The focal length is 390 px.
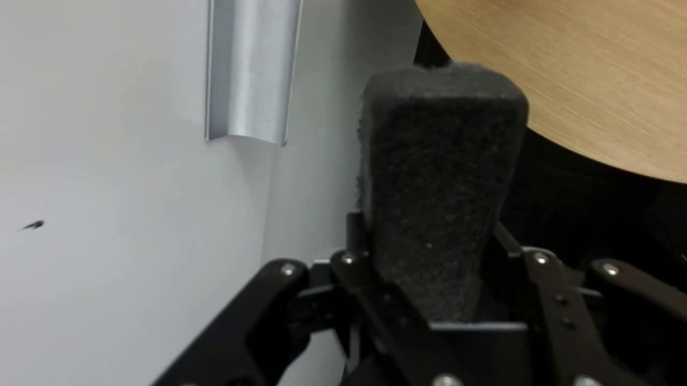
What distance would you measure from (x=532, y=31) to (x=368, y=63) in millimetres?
312

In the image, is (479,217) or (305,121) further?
(305,121)

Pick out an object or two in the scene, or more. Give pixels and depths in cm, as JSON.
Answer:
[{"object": "eraser", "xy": [445, 160], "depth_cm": 12.5}]

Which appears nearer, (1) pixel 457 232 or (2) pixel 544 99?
(1) pixel 457 232

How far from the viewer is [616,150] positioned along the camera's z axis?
0.424 metres

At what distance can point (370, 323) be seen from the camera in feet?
0.292

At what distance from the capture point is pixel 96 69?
20.8 cm

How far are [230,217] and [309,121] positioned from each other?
0.220 meters

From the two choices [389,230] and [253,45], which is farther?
[253,45]

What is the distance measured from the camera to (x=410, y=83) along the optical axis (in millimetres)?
119

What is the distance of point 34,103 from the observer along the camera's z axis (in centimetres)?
18.6

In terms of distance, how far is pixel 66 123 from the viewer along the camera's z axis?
0.662 feet

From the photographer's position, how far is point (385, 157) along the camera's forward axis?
124 mm

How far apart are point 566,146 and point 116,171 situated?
1.435 feet

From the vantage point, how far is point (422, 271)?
150mm

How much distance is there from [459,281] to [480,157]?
54mm

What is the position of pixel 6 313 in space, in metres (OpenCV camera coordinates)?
(-0.175, 0.062, 0.204)

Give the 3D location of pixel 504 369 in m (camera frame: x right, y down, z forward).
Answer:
(0.033, 0.037, 0.083)
